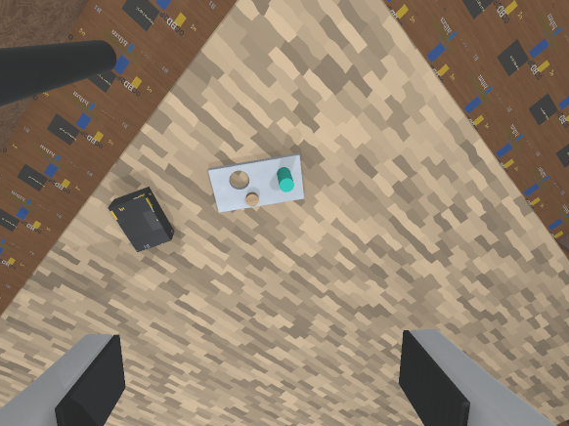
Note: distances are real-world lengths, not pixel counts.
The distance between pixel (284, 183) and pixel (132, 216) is 8 inches.
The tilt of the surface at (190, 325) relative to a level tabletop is 0 degrees.
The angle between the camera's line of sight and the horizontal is 62 degrees.
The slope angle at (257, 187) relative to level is 1 degree.
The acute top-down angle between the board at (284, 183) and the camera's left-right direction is 7 degrees.
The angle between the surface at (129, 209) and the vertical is 90 degrees.
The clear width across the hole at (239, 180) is 1 inch.
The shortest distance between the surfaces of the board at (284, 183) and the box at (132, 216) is 3 inches.
